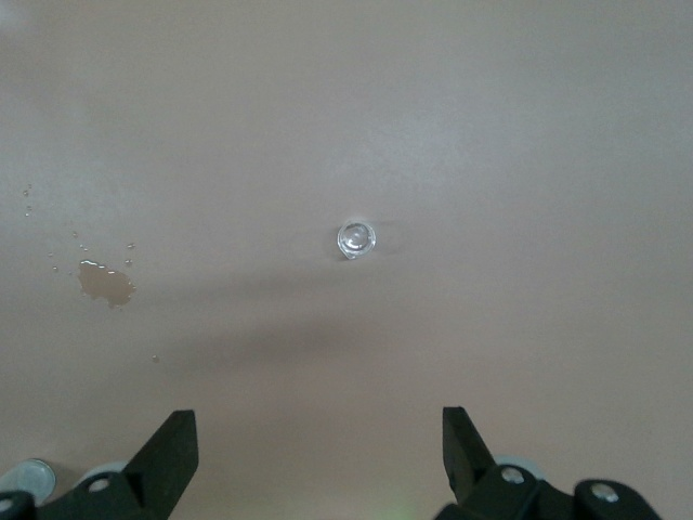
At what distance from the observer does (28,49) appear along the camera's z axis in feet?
1.943

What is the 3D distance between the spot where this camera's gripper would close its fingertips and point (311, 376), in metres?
0.503

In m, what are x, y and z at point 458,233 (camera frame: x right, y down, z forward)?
(0.160, -0.041, 0.614)

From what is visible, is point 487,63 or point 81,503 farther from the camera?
point 487,63

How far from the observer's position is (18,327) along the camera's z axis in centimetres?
64.9

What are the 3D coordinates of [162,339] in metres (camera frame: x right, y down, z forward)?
(-0.289, 0.121, 0.647)

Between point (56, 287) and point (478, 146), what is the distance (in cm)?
66.7

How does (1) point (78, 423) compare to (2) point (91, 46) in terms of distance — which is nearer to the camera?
(2) point (91, 46)

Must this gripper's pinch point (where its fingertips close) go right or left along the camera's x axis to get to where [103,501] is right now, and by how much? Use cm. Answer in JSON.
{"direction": "left", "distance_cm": 4.7}

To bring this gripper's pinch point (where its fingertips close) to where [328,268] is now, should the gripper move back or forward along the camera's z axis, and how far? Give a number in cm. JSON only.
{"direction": "forward", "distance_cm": 46.3}

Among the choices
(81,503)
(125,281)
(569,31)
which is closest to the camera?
(81,503)

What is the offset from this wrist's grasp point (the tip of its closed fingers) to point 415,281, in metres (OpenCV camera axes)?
(0.109, -0.031, 0.462)

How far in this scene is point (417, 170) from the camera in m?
0.604

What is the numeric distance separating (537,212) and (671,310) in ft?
0.834

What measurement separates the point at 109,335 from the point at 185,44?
44.8 centimetres

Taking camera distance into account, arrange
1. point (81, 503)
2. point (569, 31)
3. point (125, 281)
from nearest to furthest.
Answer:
point (81, 503)
point (569, 31)
point (125, 281)

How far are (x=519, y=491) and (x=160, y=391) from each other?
0.671m

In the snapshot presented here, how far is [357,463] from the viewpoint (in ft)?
2.192

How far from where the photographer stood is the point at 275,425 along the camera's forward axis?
2.173ft

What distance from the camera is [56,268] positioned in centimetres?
63.5

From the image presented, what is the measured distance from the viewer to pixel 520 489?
100mm

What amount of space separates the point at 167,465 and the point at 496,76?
2.024ft

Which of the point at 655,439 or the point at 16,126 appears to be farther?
the point at 655,439

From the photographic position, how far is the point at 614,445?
653 mm

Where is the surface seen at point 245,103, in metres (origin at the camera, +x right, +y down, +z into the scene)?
(-0.148, -0.226, 0.596)

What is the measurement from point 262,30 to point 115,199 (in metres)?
0.326

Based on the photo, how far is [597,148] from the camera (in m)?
0.593
